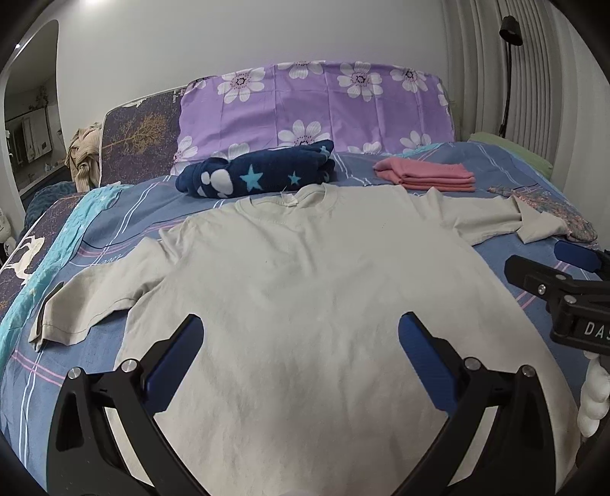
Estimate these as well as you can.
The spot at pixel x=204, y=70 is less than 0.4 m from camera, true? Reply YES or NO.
NO
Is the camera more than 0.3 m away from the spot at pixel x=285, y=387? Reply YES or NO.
NO
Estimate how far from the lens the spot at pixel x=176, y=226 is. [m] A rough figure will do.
Roughly 0.37 m from the viewpoint.
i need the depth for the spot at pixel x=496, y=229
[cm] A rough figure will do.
About 29 cm.
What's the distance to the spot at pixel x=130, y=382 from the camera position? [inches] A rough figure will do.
2 in or so.
